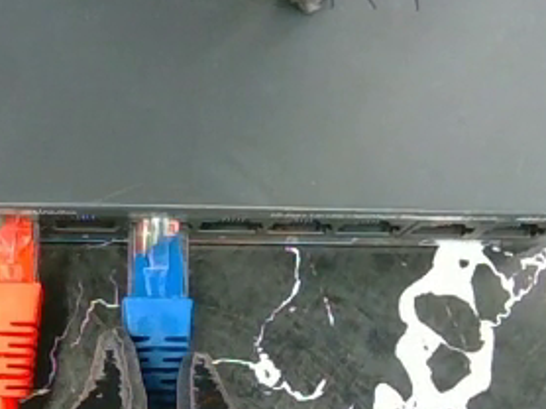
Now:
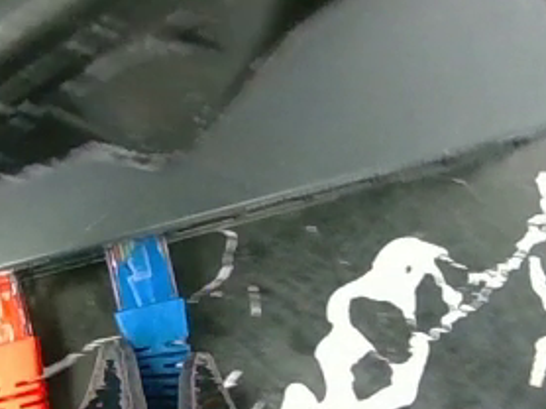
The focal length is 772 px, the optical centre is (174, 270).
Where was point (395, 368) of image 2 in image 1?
[471, 357]
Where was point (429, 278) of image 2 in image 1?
[483, 268]
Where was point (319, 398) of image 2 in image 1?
[405, 395]
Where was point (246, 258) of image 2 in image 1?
[314, 272]
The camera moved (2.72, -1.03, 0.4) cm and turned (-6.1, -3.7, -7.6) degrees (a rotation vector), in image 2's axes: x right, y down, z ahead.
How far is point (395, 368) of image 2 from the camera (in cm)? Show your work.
Same point in image 1: (471, 357)
Lens distortion: small
Corrected for the turn = (471, 357) rotated by (6.1, 3.7, 7.6) degrees = (518, 318)
Disparity in x = 518 - 395 = 123 px
Pixels from centre = 518 - 174 = 344 px
Depth = (focal length * move right - pixels from centre * move ahead) / disparity = (772 * 2.72 - 344 * 0.4) / 123 = (2099.84 - 137.6) / 123 = 1962.24 / 123 = 16.0 cm
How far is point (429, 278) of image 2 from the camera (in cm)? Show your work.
Same point in image 1: (483, 268)
Lens distortion: small
Corrected for the turn = (483, 268) rotated by (6.1, 3.7, 7.6) degrees = (546, 230)
Disparity in x = 546 - 429 = 117 px
Pixels from centre = 546 - 174 = 372 px
Depth = (focal length * move right - pixels from centre * move ahead) / disparity = (772 * 2.72 - 372 * 0.4) / 117 = (2099.84 - 148.8) / 117 = 1951.04 / 117 = 16.7 cm
